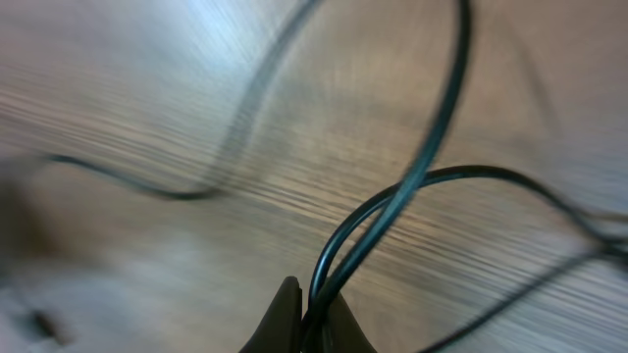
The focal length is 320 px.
camera range to the surface at (115, 39) (centimetres):
15
nearer of the surface at (580, 115) and the surface at (59, 209):
surface at (580, 115)
3D distance between the surface at (580, 115) and the surface at (59, 209) (centimetres):
26
camera-to-surface at (474, 221) distance (centimetres):
13
farther of the surface at (568, 324) and the surface at (112, 198):
surface at (112, 198)
